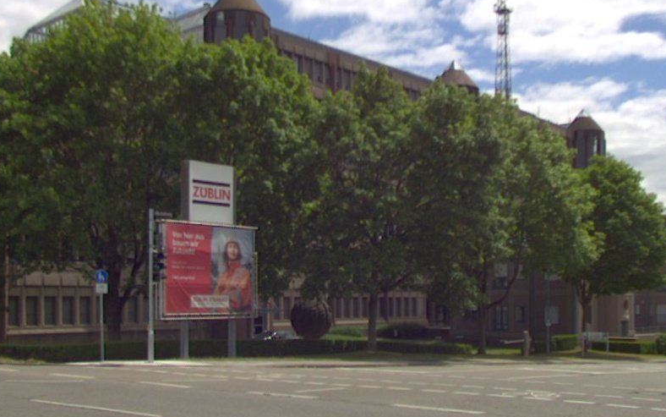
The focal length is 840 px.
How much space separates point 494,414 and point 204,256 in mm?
18436

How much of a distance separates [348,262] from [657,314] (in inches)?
2194

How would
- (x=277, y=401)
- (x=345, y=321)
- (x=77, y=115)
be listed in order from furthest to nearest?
1. (x=345, y=321)
2. (x=77, y=115)
3. (x=277, y=401)

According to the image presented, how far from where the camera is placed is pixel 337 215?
31.3 metres

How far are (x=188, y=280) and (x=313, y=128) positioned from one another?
8252mm

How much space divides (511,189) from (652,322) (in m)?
47.8

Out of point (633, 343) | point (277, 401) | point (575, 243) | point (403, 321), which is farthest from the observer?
point (403, 321)

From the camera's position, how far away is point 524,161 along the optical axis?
126 ft

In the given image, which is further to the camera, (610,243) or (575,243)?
(610,243)

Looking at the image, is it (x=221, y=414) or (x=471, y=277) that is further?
(x=471, y=277)

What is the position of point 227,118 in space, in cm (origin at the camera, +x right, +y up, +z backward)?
(-411, 336, -3286)

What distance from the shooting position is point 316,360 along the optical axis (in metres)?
29.2

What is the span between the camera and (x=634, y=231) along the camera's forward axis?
45885 millimetres

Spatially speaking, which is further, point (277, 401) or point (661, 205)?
point (661, 205)

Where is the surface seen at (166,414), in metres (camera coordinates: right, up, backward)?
(-2.27, -2.73, -11.24)

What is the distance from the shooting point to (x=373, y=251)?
30.8 metres

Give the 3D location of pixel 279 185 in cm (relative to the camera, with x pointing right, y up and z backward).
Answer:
(-218, 88, -3398)

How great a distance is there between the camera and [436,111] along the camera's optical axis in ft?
105

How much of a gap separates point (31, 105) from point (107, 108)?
732 centimetres

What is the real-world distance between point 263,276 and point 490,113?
10.7 meters

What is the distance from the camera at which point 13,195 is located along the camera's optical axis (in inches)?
1288

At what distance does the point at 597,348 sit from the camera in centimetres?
5370

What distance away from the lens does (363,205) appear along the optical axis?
31413 mm
